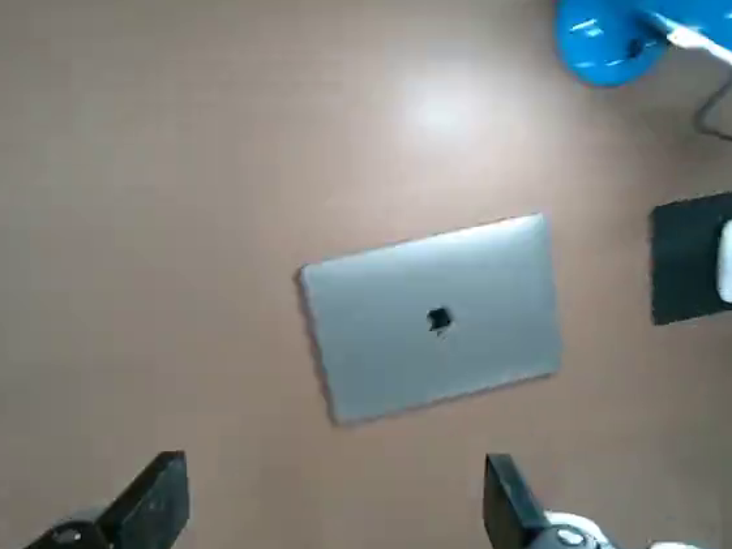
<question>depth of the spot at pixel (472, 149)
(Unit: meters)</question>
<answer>0.591</answer>
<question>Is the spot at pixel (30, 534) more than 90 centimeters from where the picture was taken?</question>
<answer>No.</answer>
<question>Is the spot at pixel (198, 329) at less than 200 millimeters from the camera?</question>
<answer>No.</answer>
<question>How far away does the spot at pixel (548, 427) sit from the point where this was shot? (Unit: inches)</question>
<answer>26.7</answer>
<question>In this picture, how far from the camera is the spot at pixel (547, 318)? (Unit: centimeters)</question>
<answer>63.7</answer>
